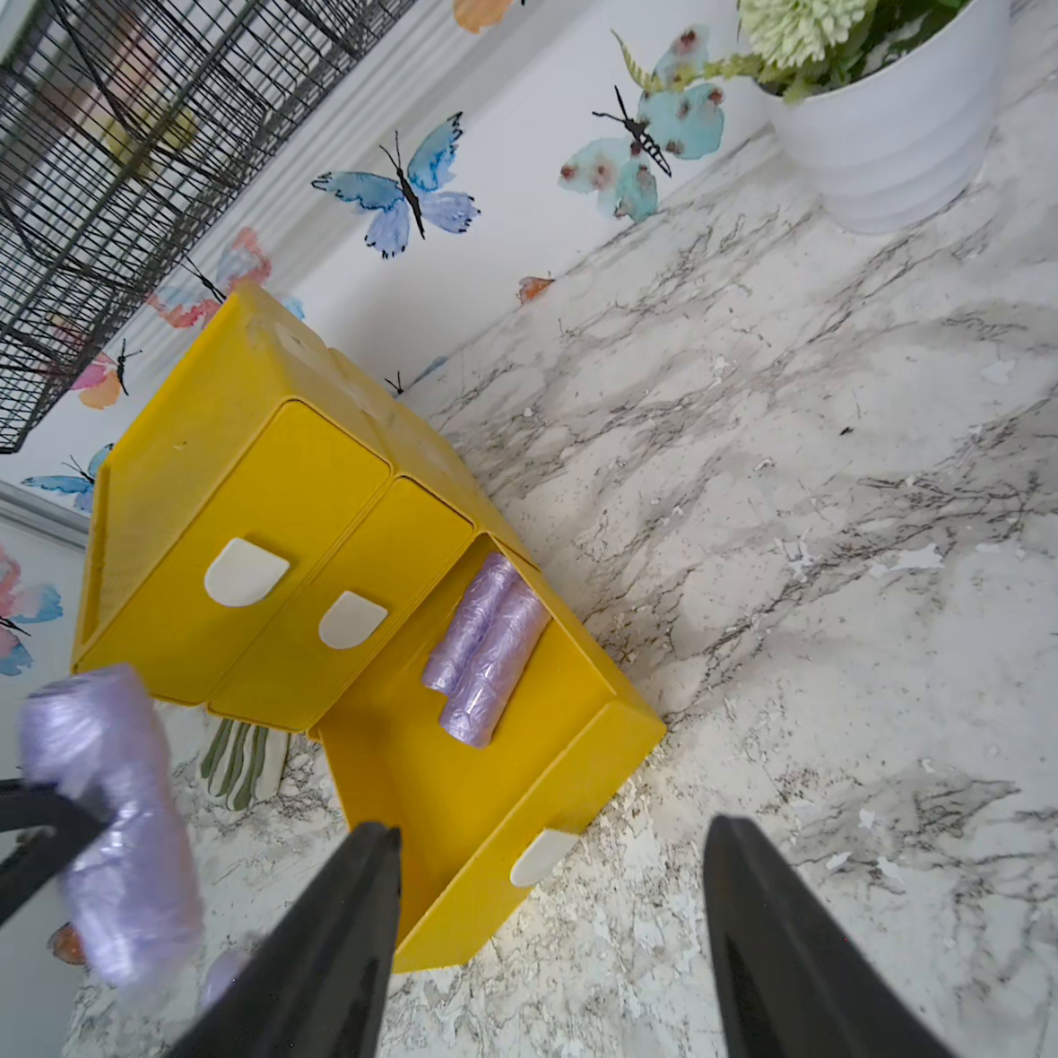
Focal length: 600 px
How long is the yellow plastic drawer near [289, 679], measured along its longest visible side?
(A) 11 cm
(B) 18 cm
B
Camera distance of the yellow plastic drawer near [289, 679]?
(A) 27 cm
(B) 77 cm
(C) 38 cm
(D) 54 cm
C
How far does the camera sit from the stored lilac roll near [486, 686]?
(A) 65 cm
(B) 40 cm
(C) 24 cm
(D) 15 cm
B
